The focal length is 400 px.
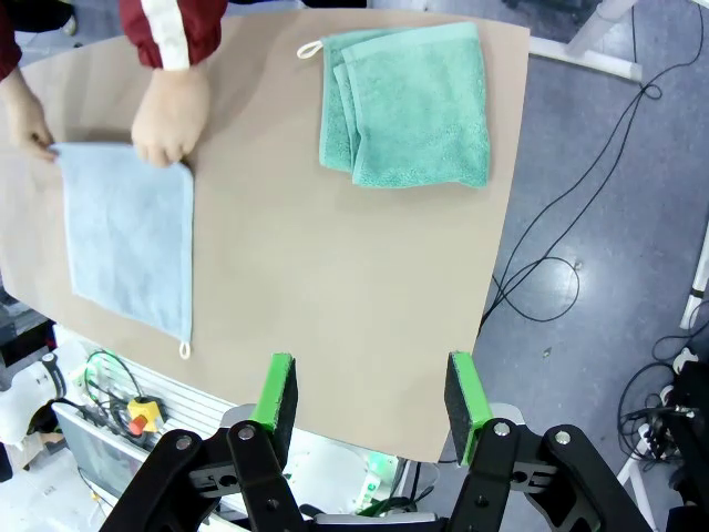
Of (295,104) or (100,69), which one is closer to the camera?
(295,104)

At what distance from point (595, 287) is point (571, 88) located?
0.689 meters

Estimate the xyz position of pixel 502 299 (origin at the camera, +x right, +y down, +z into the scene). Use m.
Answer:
(0.519, 0.091, 1.359)

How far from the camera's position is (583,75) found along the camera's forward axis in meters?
1.056

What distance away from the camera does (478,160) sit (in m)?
0.398

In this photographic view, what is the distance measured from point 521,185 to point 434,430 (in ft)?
3.167

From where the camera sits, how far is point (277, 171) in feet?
1.629

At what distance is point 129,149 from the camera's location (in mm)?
547

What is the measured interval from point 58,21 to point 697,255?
3168 millimetres

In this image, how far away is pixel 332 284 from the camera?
0.518m

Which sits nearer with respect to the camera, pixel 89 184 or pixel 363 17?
pixel 363 17

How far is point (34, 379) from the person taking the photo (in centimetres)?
78.5

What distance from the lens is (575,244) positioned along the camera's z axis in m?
1.228

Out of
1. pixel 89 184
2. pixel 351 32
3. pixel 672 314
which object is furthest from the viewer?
pixel 672 314

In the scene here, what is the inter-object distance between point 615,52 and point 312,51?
1.168m

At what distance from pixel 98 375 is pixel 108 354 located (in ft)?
0.341

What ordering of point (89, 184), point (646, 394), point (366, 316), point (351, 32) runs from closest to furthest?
point (351, 32) < point (366, 316) < point (89, 184) < point (646, 394)

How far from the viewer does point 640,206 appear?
1.117 meters

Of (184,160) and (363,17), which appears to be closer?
(363,17)

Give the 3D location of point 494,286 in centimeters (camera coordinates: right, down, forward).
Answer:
(48.7, 4.4, 135.4)

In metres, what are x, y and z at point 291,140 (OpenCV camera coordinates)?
(-0.080, -0.167, 0.480)

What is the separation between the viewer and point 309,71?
448 mm

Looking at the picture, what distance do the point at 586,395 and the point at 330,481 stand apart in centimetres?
117.1
